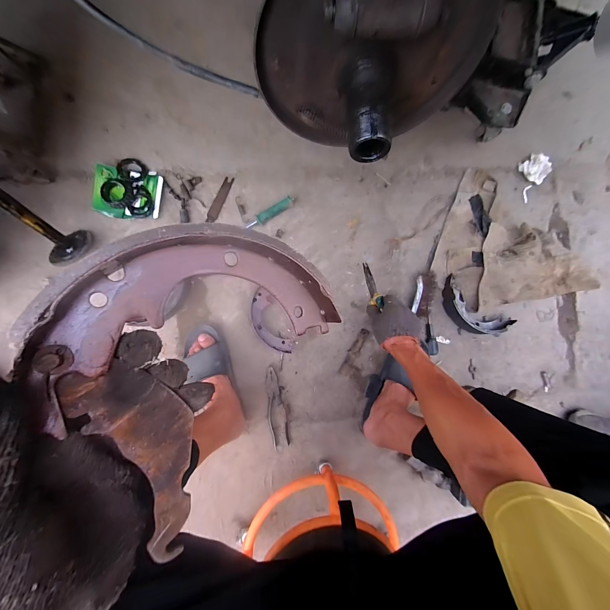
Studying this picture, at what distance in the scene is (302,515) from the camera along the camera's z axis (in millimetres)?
671

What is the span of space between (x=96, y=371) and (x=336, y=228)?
2.081 ft

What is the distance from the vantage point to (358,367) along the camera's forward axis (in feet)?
2.318

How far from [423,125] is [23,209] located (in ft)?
3.017

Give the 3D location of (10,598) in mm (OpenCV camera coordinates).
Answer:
(-122, 122, 112)

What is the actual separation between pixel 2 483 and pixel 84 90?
2.909ft

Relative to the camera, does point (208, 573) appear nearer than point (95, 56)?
Yes

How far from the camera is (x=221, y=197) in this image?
68.1 centimetres

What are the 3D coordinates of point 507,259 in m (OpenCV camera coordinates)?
(0.506, -0.112, 0.673)

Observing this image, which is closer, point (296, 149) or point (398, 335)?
point (398, 335)

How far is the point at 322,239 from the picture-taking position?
0.698 meters

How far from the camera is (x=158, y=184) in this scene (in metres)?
0.663

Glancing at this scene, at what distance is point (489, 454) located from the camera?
32.4cm

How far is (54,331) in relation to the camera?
0.142 metres

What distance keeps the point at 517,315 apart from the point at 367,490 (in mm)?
602

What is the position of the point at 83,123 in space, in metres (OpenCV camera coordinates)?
(-0.522, -0.429, 0.638)

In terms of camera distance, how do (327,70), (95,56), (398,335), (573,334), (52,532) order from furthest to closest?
(573,334)
(95,56)
(398,335)
(327,70)
(52,532)

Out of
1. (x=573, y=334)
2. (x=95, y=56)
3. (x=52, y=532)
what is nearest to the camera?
(x=52, y=532)

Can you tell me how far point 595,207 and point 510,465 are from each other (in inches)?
34.69

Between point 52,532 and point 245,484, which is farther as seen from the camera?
point 245,484

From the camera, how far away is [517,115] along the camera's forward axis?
0.628m

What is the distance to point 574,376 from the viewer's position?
29.73 inches

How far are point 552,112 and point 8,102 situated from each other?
1.369 m
